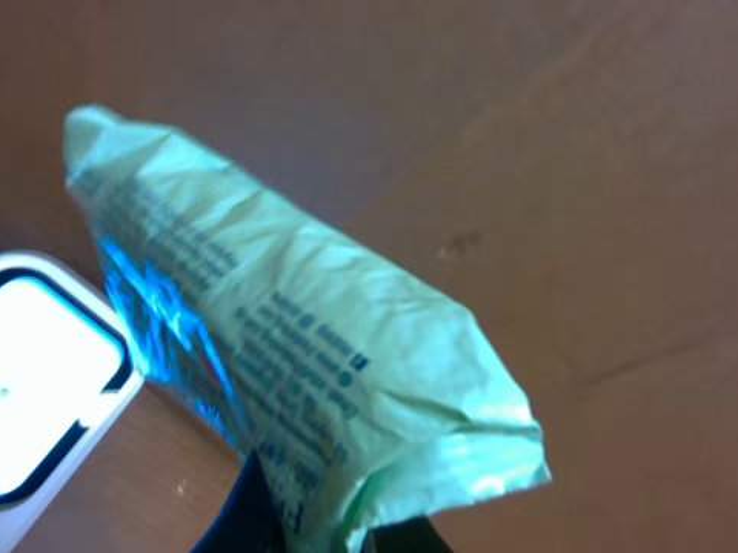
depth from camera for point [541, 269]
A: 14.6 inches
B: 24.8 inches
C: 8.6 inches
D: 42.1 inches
C
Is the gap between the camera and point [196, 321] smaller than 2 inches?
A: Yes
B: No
B
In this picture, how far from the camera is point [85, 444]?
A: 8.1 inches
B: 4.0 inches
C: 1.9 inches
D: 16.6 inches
A
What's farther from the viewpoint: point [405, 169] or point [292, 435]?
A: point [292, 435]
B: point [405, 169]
B
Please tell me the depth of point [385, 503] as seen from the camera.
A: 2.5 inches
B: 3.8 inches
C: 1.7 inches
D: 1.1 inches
A
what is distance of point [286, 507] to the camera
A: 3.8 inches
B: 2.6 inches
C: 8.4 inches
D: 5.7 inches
B
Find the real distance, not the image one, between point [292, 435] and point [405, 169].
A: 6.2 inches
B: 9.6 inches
A
